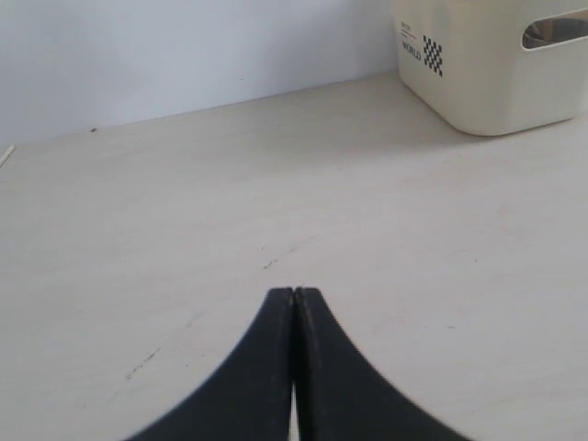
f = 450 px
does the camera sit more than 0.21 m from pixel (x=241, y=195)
yep

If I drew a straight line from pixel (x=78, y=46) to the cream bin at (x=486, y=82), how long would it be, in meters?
0.499 m

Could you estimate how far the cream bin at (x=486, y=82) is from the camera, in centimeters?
44.0 cm

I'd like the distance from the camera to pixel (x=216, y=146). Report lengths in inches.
22.3 in

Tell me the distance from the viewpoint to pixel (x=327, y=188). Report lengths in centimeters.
45.5 cm

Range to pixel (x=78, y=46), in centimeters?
59.6 cm

